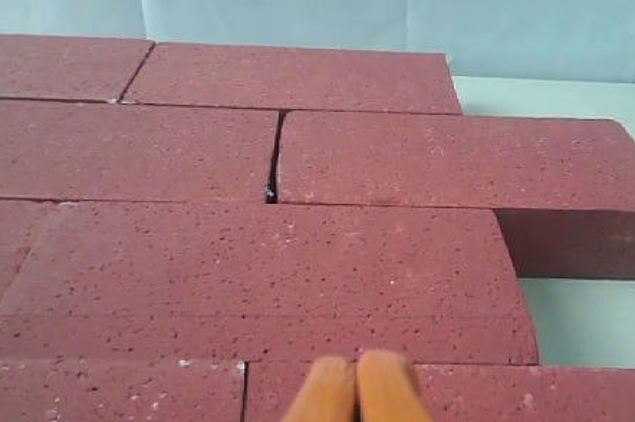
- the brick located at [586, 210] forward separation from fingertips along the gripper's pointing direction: 27.2 cm
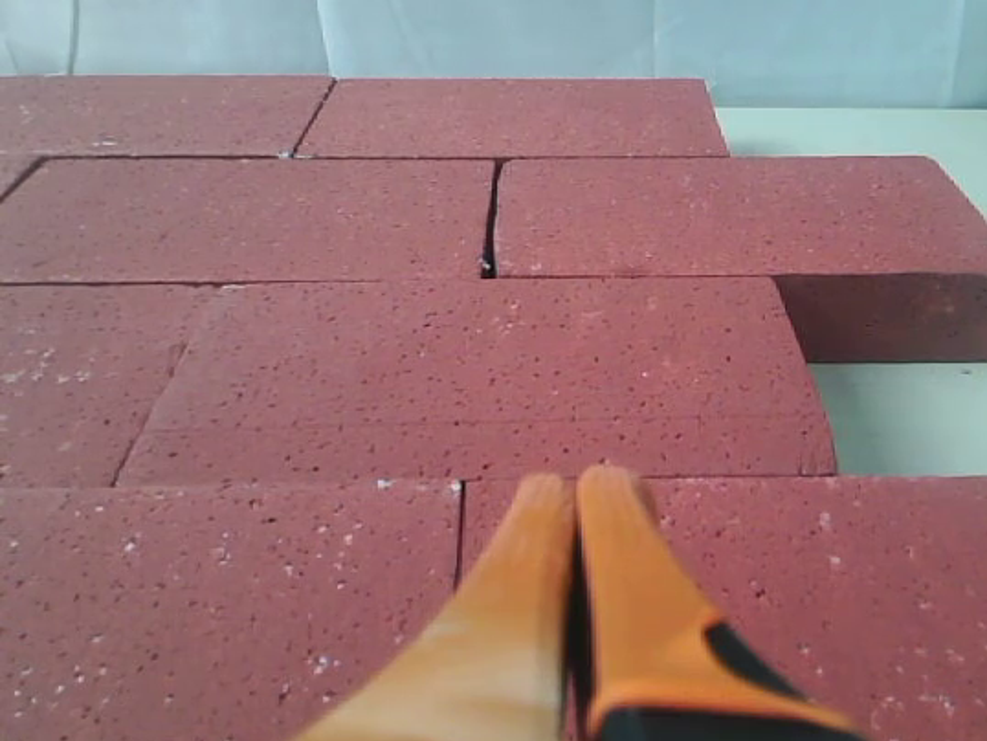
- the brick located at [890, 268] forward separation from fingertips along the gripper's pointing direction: 27.4 cm
